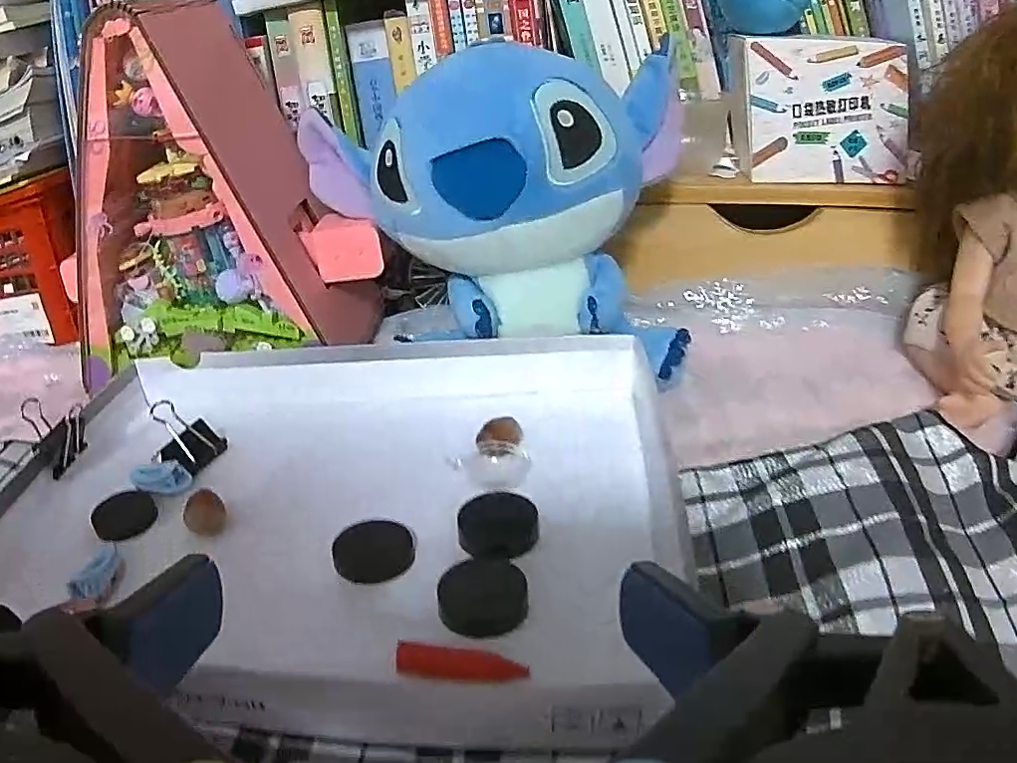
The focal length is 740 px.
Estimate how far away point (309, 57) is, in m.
0.476
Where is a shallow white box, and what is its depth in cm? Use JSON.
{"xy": [339, 434], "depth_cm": 38.5}
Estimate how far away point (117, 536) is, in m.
0.324
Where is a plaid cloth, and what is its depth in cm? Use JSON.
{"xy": [992, 556], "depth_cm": 23.7}
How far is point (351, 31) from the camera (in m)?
0.486
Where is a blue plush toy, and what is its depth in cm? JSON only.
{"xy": [511, 160], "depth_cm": 34.2}
